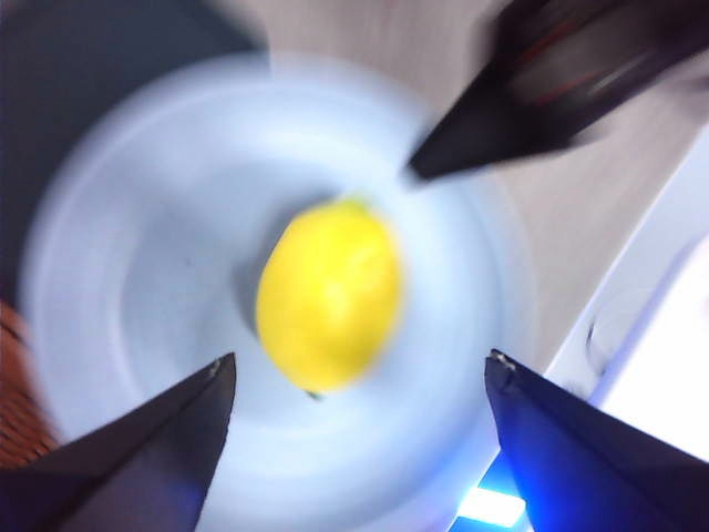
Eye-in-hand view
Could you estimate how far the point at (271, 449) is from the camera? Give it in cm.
25.8

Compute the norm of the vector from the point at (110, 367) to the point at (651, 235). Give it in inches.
14.9

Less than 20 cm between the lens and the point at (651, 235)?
no

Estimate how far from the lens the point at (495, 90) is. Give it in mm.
174

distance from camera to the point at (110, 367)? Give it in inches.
9.3

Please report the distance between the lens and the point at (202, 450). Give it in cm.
10.5

